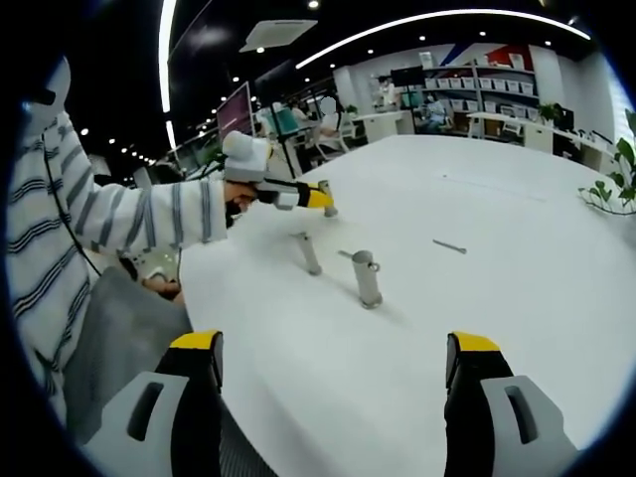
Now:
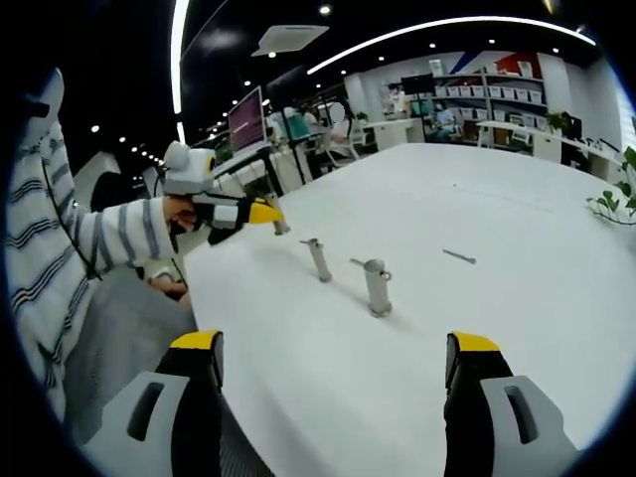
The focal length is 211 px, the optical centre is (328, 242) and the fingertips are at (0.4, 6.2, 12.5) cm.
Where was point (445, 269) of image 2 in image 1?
[435, 260]
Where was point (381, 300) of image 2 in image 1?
[370, 292]
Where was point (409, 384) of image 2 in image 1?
[404, 377]
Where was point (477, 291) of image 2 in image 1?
[469, 282]
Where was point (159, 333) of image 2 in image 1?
[155, 334]
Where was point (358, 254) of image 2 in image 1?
[346, 246]
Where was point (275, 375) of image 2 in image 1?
[270, 370]
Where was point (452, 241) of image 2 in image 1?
[443, 232]
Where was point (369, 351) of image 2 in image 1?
[361, 344]
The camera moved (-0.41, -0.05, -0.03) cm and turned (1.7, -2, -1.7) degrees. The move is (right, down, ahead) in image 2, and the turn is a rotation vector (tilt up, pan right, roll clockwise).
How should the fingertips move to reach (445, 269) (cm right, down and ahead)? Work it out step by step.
In image 1: (435, 260)
Lens distortion: too large to triangulate
Depth ≈ 23.8 cm
Right of the camera ≈ 14.9 cm
Down from the camera ≈ 3.4 cm
Offset = (right, down, depth) − fingertips = (14.9, 3.4, 23.8) − (0.4, 6.2, 12.5) = (14.5, -2.8, 11.3) cm
Between the fingers? no
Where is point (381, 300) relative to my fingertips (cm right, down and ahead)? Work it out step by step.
In image 1: (370, 292)
Lens distortion: small
With the camera's turn undone = (370, 292) rotated by (-1.7, 2, 1.7) degrees = (376, 300)
Disparity in x = 376 − 381 = -5 px, too small to triangulate
Depth ≈ 20.1 cm
Right of the camera ≈ 5.3 cm
Down from the camera ≈ 5.8 cm
Offset = (right, down, depth) − fingertips = (5.3, 5.8, 20.1) − (0.4, 6.2, 12.5) = (4.9, -0.4, 7.6) cm
Between the fingers? no
